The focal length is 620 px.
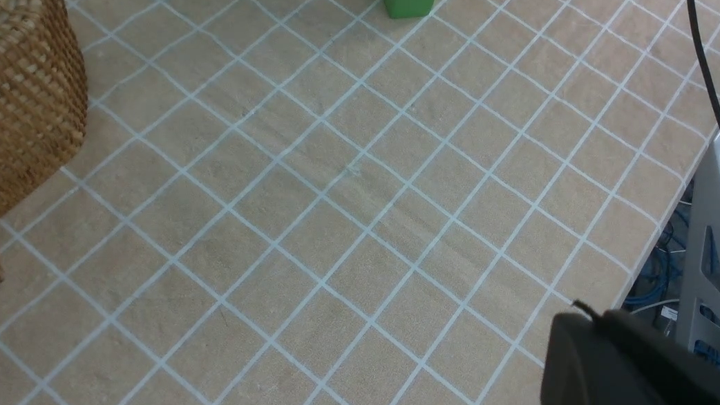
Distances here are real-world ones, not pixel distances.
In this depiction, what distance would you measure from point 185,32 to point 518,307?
32.7 centimetres

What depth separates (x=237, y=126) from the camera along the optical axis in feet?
1.490

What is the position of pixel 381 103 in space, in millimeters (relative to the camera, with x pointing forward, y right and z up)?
(488, 16, 78)

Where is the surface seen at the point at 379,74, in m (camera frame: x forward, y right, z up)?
(0.503, 0.016, 0.103)

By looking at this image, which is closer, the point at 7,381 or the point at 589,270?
the point at 7,381

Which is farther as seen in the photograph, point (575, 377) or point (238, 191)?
point (238, 191)

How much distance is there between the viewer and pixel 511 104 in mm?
509

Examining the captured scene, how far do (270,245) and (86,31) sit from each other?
22.7 centimetres

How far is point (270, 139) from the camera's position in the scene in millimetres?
454

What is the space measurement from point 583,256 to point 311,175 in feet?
0.659

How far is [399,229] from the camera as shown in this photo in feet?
1.421

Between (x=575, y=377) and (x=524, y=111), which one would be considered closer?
(x=575, y=377)

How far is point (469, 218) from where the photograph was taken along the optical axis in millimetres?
447

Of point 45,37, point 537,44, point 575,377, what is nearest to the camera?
point 575,377

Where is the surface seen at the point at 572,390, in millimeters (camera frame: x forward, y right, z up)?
(99, 33, -30)

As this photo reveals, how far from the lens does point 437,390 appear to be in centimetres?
38.1

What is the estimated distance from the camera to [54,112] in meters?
0.364

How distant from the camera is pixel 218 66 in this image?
0.480m

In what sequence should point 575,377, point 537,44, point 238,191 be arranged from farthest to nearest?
point 537,44 > point 238,191 > point 575,377

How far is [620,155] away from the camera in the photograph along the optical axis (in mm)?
499

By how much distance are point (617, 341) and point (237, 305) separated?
1.015 feet

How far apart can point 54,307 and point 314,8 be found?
0.310 m

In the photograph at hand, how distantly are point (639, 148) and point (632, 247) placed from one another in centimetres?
9.3
